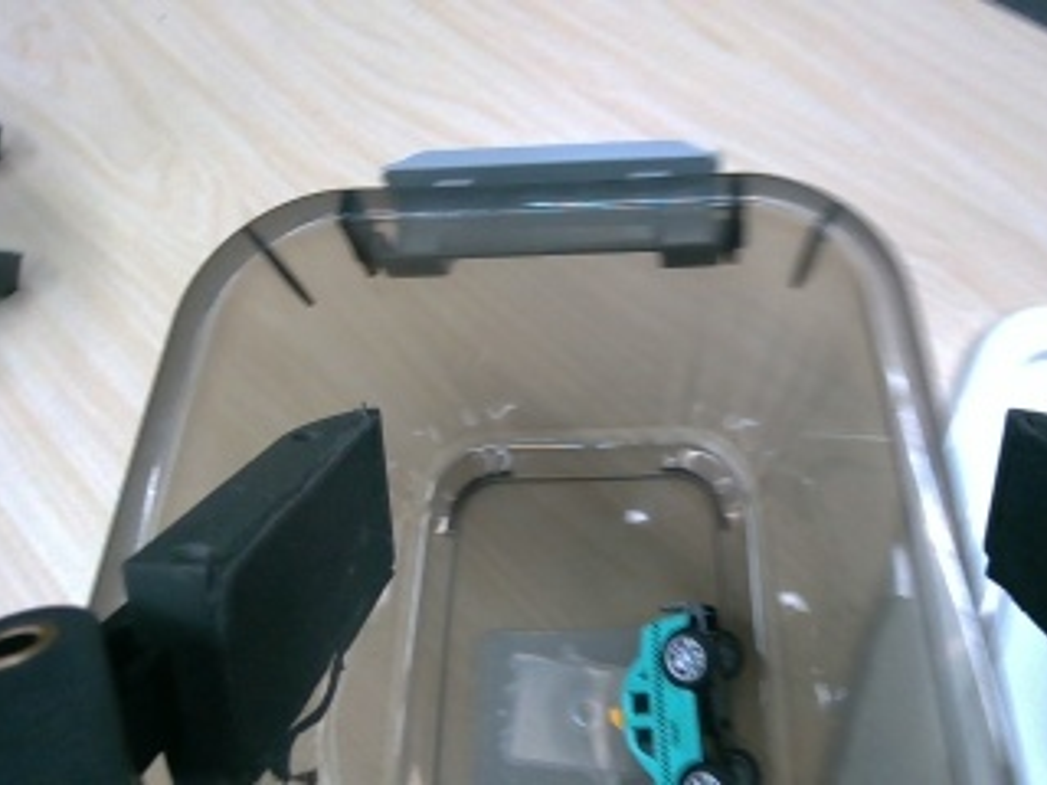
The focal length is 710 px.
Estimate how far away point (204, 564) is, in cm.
5.9
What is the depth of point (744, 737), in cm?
23.5
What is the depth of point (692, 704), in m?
0.202
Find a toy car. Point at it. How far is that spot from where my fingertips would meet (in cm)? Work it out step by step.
Where the fingertips would meet: pixel (683, 433), depth ≈ 11.2 cm
Toy car: pixel (672, 711), depth ≈ 20.4 cm
Forward = object depth − fingertip depth = 20.4 − 11.2 = 9.2 cm
Right of the fingertips ≈ 0.4 cm
Down from the fingertips ≈ 8.5 cm
Total distance = √(forward² + right² + down²) = √(9.2² + 0.4² + 8.5²) = 12.5 cm
